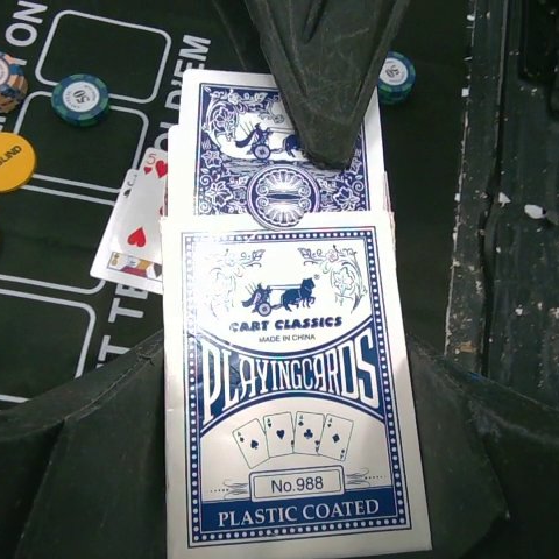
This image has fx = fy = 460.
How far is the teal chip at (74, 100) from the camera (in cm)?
33.9
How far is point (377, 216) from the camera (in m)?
0.13
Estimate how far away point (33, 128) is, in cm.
34.3
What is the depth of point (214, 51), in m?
0.38
